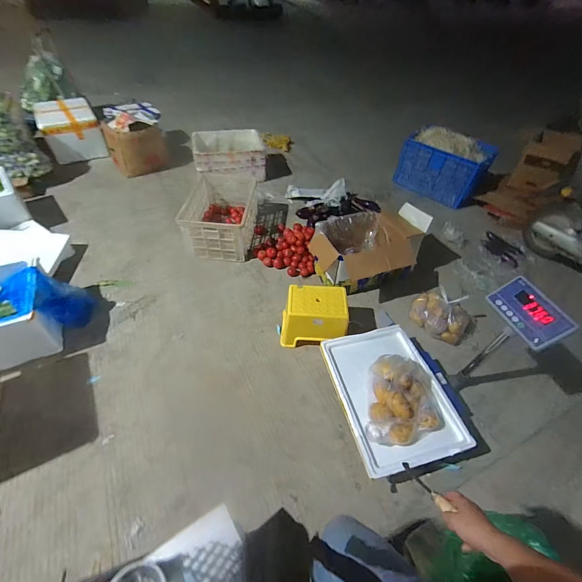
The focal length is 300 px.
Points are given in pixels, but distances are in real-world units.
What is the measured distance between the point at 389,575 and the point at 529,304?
966 millimetres

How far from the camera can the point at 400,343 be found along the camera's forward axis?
1450 millimetres

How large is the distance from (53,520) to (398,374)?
1.396 m

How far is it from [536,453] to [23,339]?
2.331 m

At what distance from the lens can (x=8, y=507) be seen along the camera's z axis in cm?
112.4

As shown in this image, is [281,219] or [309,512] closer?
[309,512]

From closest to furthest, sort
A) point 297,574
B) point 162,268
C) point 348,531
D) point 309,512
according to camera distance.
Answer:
point 348,531, point 297,574, point 309,512, point 162,268

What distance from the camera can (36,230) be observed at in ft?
6.477

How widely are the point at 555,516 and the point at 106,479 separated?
1.740 m

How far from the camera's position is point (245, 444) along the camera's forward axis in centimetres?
126.9

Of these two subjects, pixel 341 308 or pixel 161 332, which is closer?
pixel 341 308

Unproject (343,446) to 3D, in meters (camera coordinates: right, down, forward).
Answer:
(0.230, 0.675, 1.299)

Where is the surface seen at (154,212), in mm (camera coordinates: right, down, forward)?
(-996, -575, 2186)

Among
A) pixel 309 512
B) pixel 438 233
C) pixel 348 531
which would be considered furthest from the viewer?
pixel 438 233

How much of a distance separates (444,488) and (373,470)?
0.963 ft

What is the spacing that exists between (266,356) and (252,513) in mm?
675

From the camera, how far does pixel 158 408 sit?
137.4 cm

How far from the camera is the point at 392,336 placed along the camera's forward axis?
1.477m

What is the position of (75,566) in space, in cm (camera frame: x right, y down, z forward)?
(-74.1, 94.6, 103.0)

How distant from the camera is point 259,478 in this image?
119.6cm

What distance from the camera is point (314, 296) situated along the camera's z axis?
1.528 meters

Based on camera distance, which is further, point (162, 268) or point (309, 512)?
point (162, 268)

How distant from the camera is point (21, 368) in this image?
1.428 m
